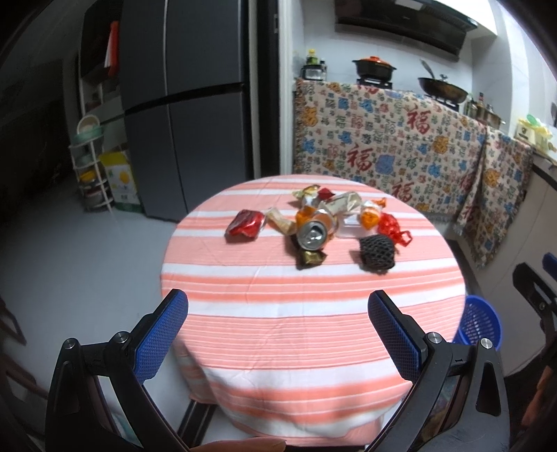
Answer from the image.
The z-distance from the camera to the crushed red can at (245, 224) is 39.8 centimeters.
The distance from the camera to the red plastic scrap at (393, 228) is 39.8 centimeters.
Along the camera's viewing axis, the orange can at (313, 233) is 36.5 centimeters out.
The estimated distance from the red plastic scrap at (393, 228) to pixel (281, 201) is 28.3 centimeters.
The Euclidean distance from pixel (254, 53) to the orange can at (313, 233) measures 90.7 centimeters.
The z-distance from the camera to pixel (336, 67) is 125.4 centimeters.
